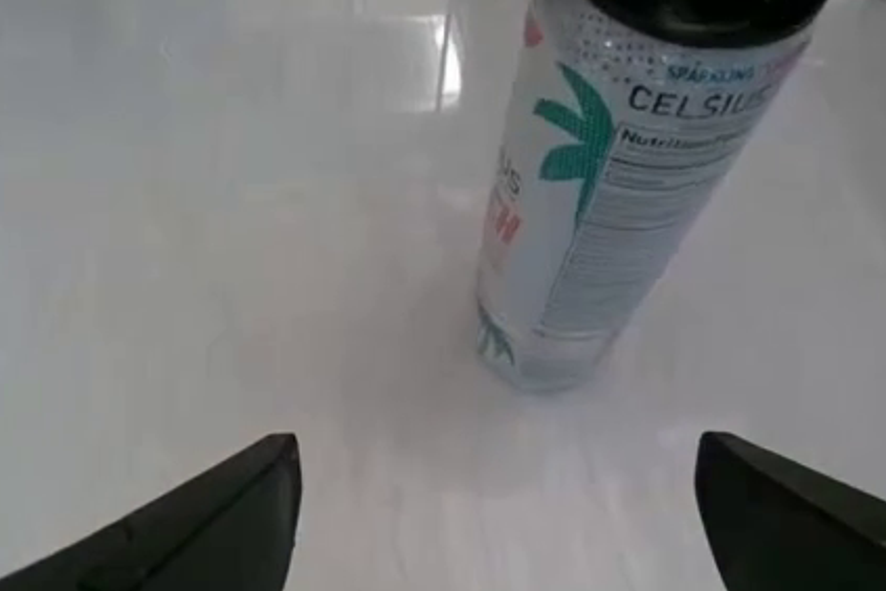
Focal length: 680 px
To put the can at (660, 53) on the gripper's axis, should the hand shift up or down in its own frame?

up

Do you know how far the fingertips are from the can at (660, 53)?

0.082m

